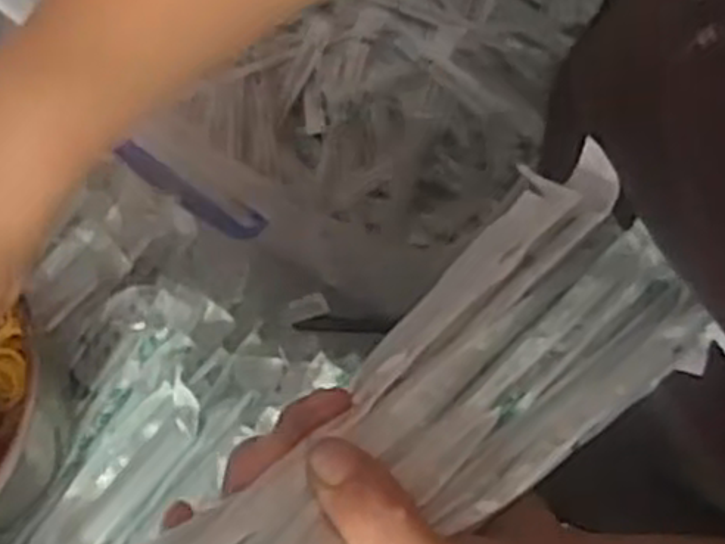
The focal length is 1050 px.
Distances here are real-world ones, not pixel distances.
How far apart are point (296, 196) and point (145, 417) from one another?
29.01 inches

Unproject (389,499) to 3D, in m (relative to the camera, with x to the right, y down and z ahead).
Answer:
(0.007, 0.058, 0.266)

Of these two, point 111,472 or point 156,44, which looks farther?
point 111,472

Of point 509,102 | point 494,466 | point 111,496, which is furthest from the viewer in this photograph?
point 509,102

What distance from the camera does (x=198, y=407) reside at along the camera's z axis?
44.2 cm

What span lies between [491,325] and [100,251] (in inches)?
8.28

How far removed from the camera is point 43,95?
0.296 metres

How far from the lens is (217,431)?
438 millimetres

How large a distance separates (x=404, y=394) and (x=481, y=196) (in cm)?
85.3

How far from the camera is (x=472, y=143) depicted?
1099 millimetres

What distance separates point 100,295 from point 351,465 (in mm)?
222

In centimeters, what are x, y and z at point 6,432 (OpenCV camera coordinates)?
(-14.1, 6.4, 41.4)

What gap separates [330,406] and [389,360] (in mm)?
29

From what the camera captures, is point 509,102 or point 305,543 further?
point 509,102

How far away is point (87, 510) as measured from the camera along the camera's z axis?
43.0cm

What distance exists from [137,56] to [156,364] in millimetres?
179

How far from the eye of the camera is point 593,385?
328 millimetres

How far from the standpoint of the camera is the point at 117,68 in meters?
0.303

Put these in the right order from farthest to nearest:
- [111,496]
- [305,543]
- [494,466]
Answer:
[111,496] > [494,466] > [305,543]

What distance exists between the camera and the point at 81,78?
0.297 metres

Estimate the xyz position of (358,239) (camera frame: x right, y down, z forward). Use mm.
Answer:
(-4, -34, 1161)

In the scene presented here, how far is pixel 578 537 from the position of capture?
0.319 metres

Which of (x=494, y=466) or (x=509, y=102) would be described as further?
(x=509, y=102)
